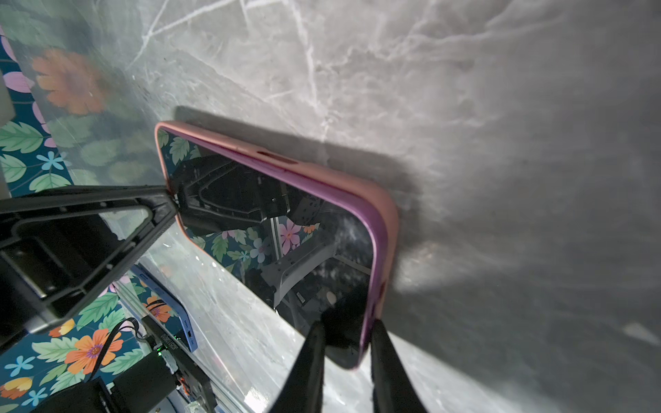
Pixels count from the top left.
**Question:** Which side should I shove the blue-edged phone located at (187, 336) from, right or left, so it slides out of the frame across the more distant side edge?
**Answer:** left

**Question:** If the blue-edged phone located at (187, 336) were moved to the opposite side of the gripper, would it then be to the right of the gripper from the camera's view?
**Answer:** yes

